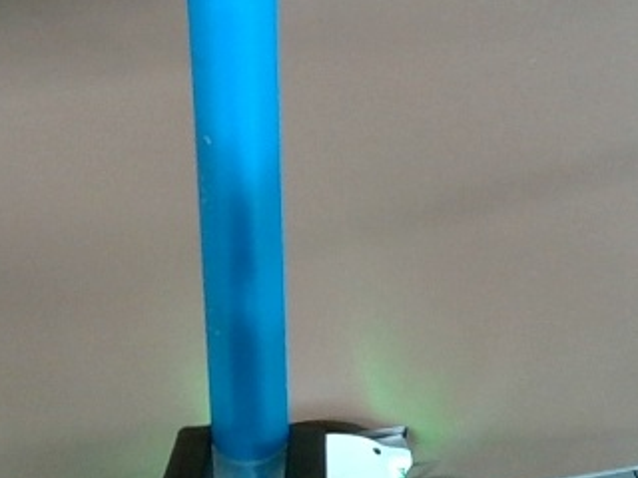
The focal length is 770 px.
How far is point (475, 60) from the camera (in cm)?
36.3
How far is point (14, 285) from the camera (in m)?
0.435
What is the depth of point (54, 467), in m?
0.614
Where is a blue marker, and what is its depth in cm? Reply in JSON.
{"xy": [232, 4], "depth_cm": 12.0}
